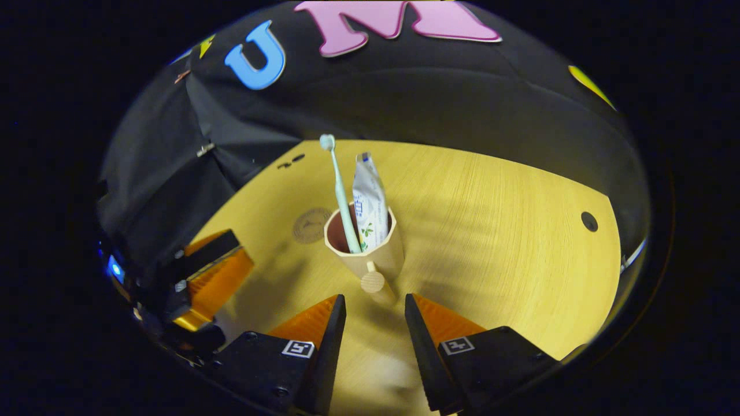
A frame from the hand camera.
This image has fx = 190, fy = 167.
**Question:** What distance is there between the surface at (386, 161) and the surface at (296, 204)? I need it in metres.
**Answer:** ~0.230 meters.

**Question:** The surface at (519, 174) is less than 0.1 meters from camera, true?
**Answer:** No.

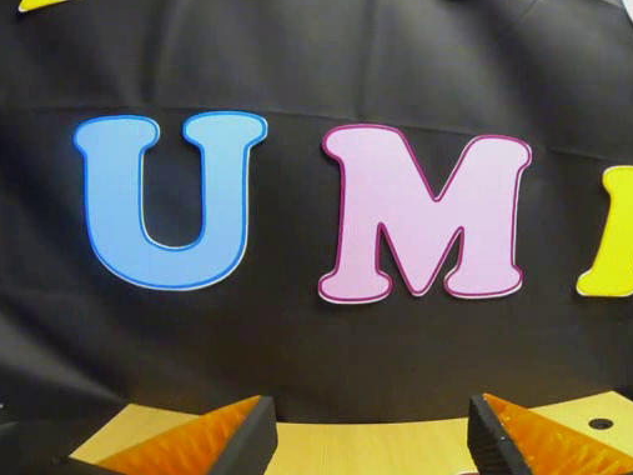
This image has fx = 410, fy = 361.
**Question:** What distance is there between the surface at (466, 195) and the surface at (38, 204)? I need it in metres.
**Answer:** ~0.741 meters.

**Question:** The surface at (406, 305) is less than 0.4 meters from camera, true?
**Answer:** No.

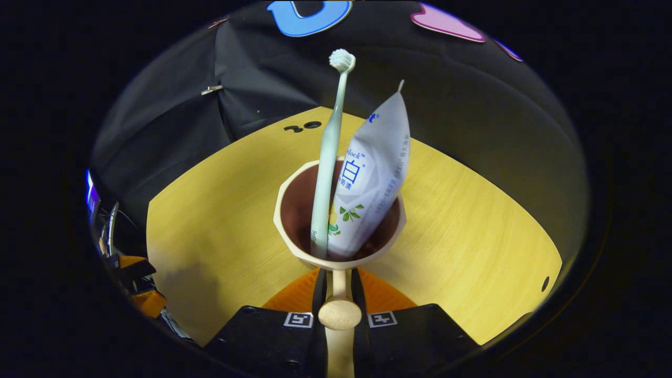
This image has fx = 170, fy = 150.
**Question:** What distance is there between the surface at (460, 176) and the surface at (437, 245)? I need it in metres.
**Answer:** ~0.179 meters.

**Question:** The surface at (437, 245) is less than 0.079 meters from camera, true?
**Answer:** No.

